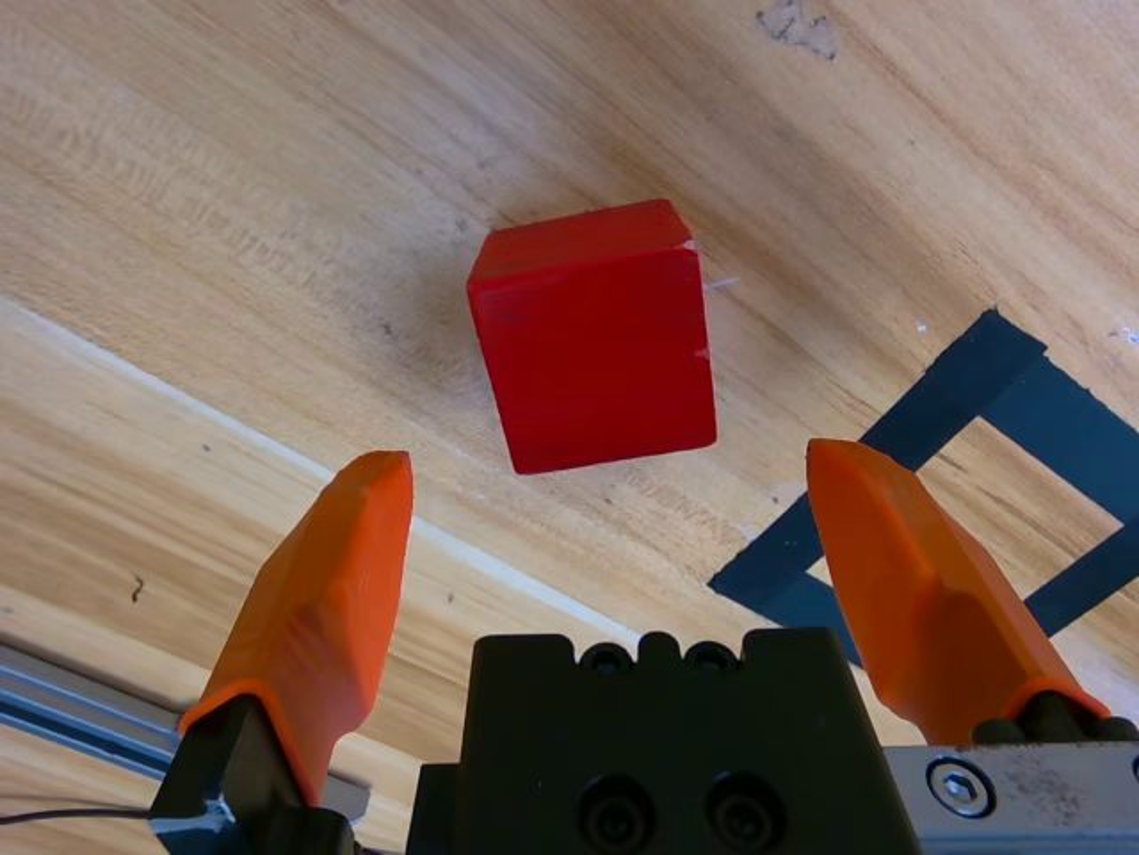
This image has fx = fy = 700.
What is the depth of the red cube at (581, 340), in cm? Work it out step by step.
Physical size: about 3.9 cm
Edges: (485, 358), (704, 318)
Size in the image = sqrt((704 - 485)^2 + (358 - 318)^2) = 223 px
Depth = focal length * physical size / size in the image = 700 * 3.9 / 223 = 12.2 cm
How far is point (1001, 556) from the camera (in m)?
0.199
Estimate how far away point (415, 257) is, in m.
0.157
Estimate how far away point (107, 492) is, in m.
0.188
